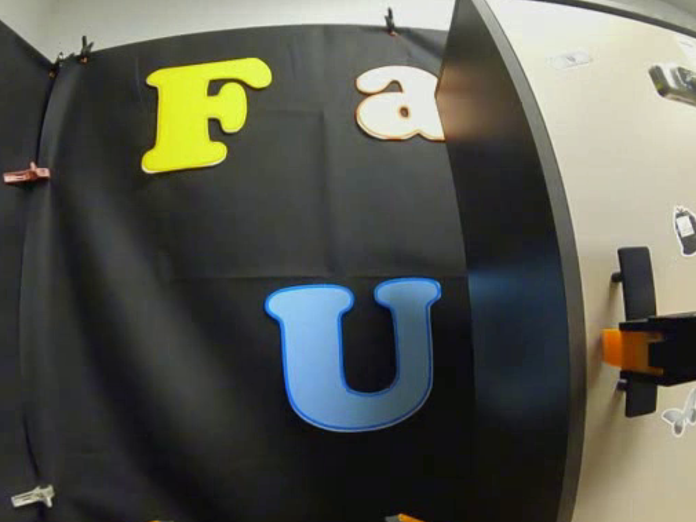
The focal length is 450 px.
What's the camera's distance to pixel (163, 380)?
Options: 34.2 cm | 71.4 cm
71.4 cm
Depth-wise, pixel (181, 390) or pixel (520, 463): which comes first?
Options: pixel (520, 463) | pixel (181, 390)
pixel (520, 463)
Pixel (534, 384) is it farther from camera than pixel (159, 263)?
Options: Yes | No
No
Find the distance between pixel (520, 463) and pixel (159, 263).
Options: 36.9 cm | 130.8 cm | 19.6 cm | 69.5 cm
69.5 cm
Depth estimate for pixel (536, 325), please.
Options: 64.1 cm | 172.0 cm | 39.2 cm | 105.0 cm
39.2 cm
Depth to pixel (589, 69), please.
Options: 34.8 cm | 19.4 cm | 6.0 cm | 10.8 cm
34.8 cm
